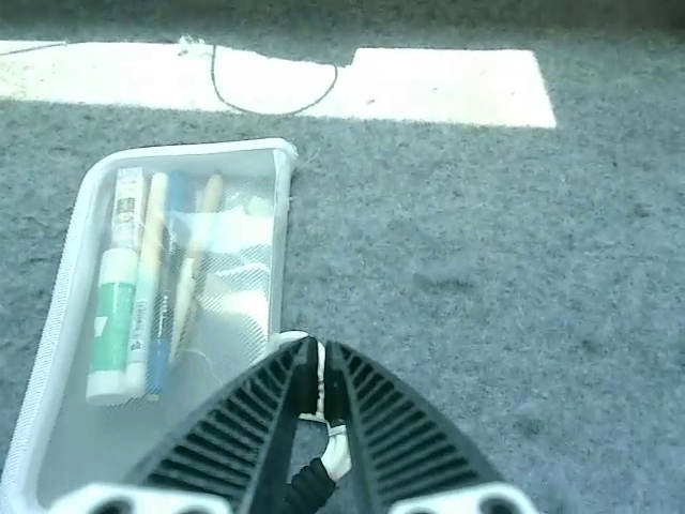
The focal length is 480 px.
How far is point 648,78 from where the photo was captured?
0.367 metres

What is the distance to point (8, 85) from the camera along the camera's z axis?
1.160 feet

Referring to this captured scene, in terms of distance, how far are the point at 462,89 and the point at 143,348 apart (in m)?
0.277

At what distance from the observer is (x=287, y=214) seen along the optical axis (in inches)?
11.82

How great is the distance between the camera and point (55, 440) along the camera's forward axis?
233 mm

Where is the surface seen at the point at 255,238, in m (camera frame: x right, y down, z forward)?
(-0.060, -0.011, 0.291)

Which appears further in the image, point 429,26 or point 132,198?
point 429,26

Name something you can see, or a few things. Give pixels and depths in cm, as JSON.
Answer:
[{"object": "tan pencil", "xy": [198, 258], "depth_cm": 28.3}]

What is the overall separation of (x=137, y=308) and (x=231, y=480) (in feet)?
0.676

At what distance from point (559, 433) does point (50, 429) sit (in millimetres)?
244

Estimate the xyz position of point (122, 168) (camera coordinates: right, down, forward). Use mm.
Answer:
(-151, -58, 315)

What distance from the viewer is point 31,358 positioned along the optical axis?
253 mm

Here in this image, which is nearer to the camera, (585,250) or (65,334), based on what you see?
(65,334)

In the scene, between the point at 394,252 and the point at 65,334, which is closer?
the point at 65,334

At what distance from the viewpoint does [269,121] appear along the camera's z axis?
1.115 ft

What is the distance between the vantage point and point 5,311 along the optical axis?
0.265 m

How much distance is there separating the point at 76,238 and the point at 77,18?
0.227 meters

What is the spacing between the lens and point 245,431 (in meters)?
0.095
